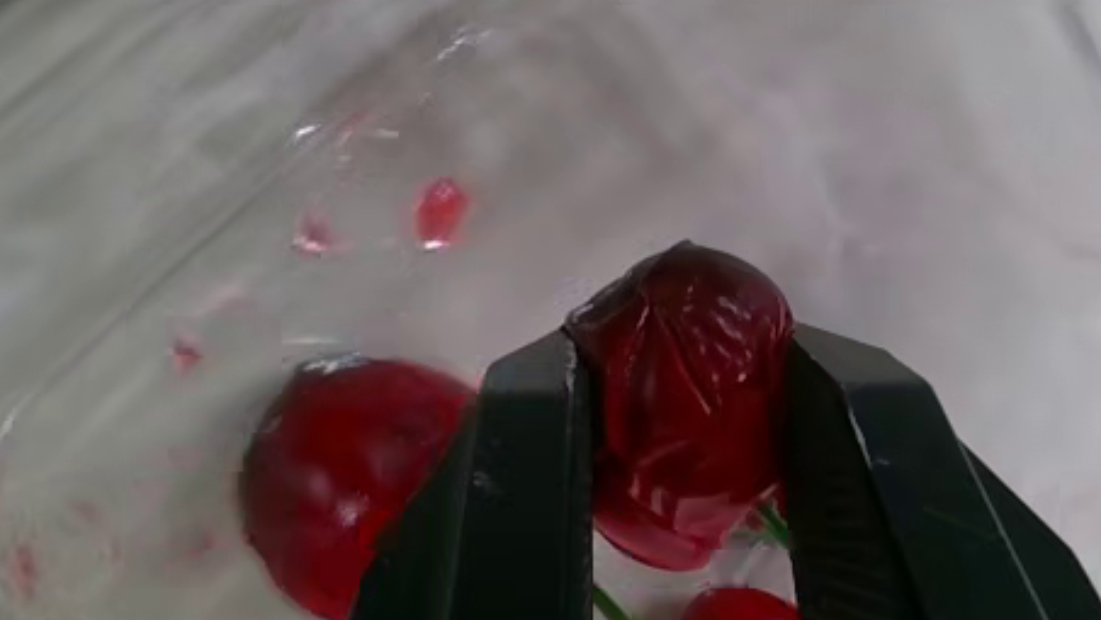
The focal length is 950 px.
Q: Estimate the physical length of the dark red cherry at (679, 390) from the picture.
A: 3.1 cm
